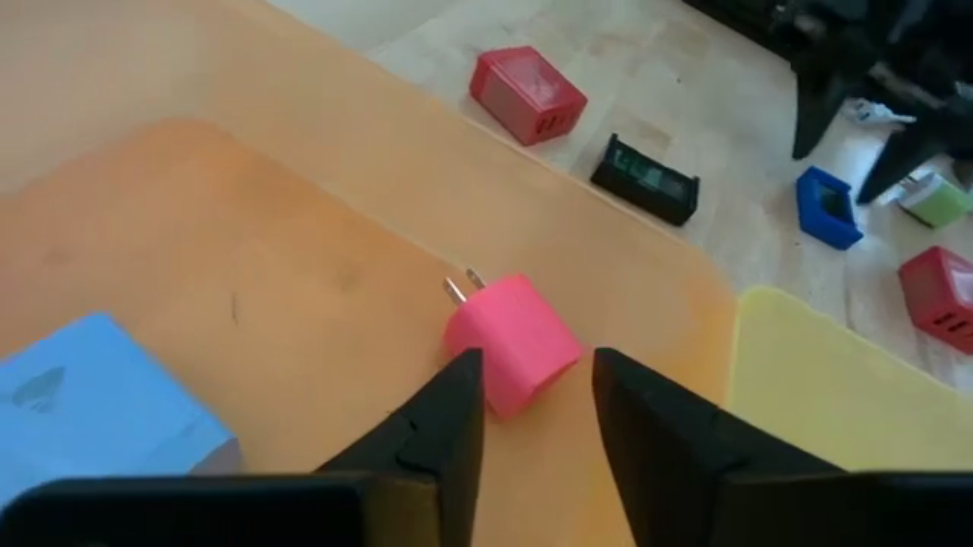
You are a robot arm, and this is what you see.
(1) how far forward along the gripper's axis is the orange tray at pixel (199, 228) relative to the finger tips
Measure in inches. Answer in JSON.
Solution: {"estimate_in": 3.7}
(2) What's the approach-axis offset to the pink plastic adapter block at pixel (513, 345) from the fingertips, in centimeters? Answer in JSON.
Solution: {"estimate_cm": 5.4}
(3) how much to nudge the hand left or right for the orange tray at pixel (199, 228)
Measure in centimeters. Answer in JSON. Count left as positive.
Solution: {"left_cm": 12.7}
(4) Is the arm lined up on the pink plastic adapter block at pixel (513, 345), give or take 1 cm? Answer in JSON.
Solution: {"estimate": false}
